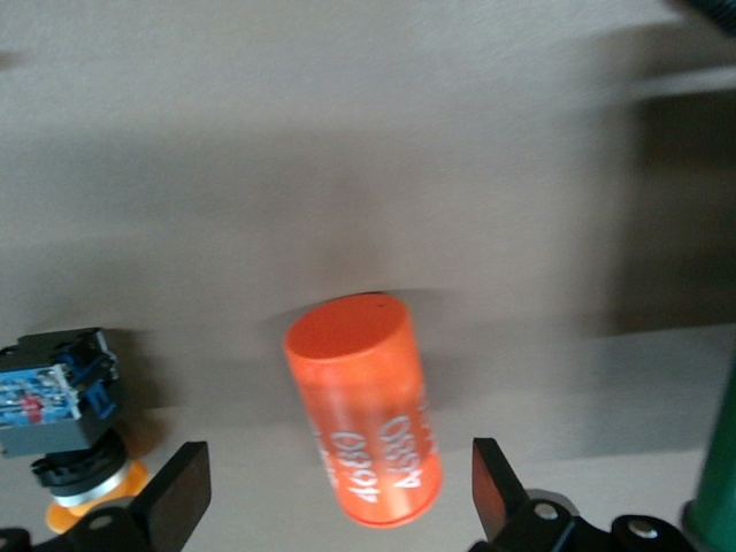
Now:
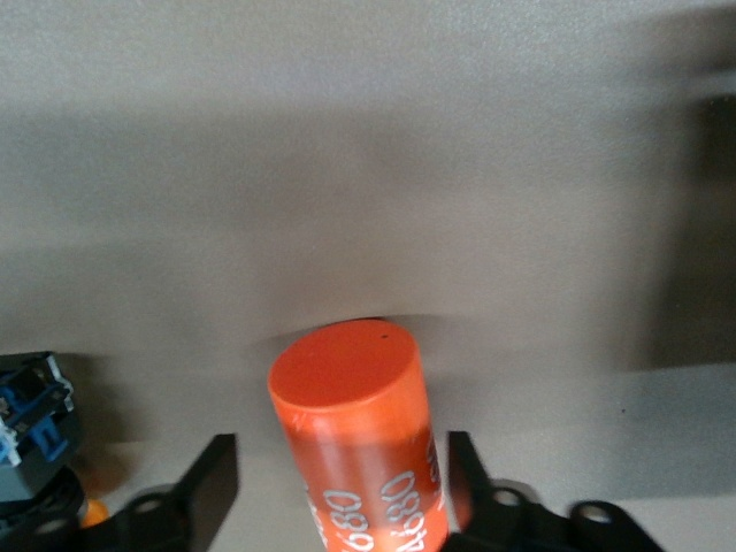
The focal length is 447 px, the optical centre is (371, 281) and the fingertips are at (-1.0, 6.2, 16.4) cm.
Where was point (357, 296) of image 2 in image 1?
[357, 273]
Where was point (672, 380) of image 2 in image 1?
[636, 344]
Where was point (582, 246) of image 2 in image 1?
[549, 227]
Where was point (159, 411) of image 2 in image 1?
[189, 380]
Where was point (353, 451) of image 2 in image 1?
[356, 396]
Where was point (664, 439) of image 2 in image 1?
[633, 399]
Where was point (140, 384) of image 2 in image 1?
[174, 356]
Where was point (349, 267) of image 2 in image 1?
[349, 249]
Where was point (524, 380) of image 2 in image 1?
[506, 346]
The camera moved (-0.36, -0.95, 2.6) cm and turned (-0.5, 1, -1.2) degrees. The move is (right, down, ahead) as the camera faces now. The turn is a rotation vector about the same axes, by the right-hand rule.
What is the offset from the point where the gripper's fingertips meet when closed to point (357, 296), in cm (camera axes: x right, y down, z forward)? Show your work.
In image 1: (357, 273)
Lens distortion: small
With the camera's turn undone = (357, 273) rotated by (0.5, -1, 1.2) degrees = (349, 269)
Shift in y = 269 - 296 = -27 px
Pixels from centre = 269 - 281 = -12 px
Depth = (focal length · move down - pixels from centre · move ahead) / shift = (447 · (-0.95) - (-12) · 2.6) / (-27) = (-424.65 - (-31.2)) / (-27) = -393.45 / (-27) = 14.6 cm
Right of the camera = (x - centre x) · depth / focal length = (357 - 371) · 14.6 / 447 = -0.5 cm
Down from the camera = (y - centre y) · depth / focal length = (296 - 281) · 14.6 / 447 = 0.5 cm
Offset = (right, down, depth) - fingertips = (-0.5, 0.5, 14.6) - (-1.0, 6.2, 16.4) = (0.5, -5.7, -1.8) cm
If I closed now, would that point be between the fingertips? no
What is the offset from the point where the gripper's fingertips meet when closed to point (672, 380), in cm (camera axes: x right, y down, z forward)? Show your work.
In image 1: (636, 344)
Lens distortion: small
With the camera's turn undone = (636, 344) rotated by (0.5, -1, 1.2) degrees = (624, 345)
Shift in x = 624 - 672 = -48 px
Pixels from centre = 624 - 371 = 253 px
Depth = (focal length · move right - pixels from centre · move ahead) / shift = (447 · (-0.36) - 253 · 2.6) / (-48) = (-160.92 - 657.8) / (-48) = -818.72 / (-48) = 17.1 cm
Right of the camera = (x - centre x) · depth / focal length = (672 - 371) · 17.1 / 447 = 11.5 cm
Down from the camera = (y - centre y) · depth / focal length = (380 - 281) · 17.1 / 447 = 3.8 cm
Offset = (right, down, depth) - fingertips = (11.5, 3.8, 17.1) - (-1.0, 6.2, 16.4) = (12.5, -2.4, 0.7) cm
If I closed now, would that point be between the fingertips? no
